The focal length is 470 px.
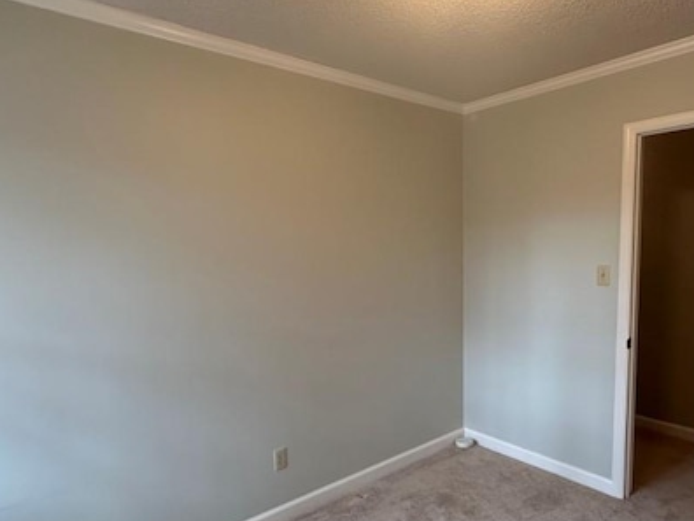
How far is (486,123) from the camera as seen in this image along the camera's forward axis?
10.5 feet

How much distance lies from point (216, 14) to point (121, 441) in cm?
181

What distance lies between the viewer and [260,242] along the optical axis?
2.39m

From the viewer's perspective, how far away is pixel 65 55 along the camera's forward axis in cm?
191

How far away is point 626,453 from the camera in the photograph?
250 centimetres

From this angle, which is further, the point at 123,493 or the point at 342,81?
the point at 342,81

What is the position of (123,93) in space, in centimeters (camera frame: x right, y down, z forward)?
(-90, -67, 203)

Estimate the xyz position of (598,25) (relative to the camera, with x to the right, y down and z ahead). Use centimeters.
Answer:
(111, -102, 208)

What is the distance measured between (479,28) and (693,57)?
109 cm

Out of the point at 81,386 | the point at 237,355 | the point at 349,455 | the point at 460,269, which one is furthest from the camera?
the point at 460,269

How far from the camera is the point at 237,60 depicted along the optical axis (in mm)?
2336

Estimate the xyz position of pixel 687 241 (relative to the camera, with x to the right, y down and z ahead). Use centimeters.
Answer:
(249, -13, 331)

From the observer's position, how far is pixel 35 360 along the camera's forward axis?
6.05ft

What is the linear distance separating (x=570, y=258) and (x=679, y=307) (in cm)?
137

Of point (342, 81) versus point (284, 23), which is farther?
point (342, 81)

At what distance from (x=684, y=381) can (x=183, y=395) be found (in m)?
3.47

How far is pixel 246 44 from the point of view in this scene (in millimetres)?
2325

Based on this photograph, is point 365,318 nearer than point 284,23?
No

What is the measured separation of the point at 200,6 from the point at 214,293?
119 cm

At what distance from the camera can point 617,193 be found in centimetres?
252

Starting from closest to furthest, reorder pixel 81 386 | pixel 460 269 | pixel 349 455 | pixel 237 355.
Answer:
pixel 81 386 < pixel 237 355 < pixel 349 455 < pixel 460 269

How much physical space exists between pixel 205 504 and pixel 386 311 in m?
1.41

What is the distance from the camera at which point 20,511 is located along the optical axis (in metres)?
1.81
